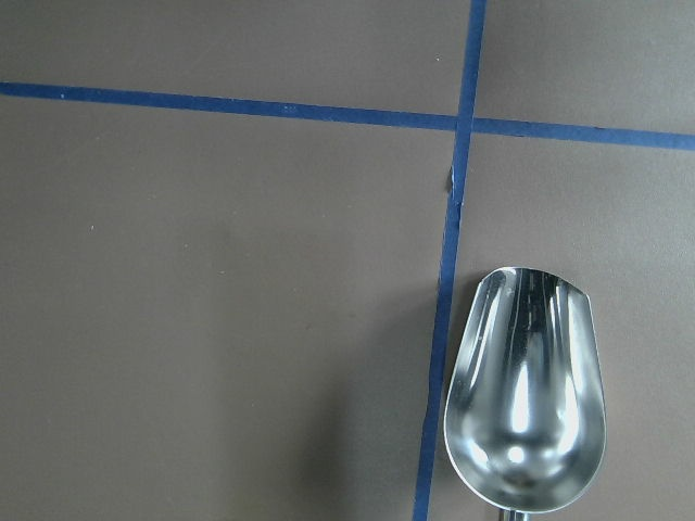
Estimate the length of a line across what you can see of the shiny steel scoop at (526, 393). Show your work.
Physical size ≈ 9.6 cm
Opposite edges: (449, 393), (602, 393)
Apparent size = 602 - 449 = 153 px
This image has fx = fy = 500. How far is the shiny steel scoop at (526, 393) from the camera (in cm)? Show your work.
Depth = focal length · physical size / apparent size = 500 · 9.6 / 153 = 31.4 cm
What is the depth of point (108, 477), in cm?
37.5
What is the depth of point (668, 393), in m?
0.34
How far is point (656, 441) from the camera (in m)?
0.34
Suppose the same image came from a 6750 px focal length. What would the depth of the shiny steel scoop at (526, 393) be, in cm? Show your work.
Depth = focal length · physical size / apparent size = 6750 · 9.6 / 153 = 423.5 cm
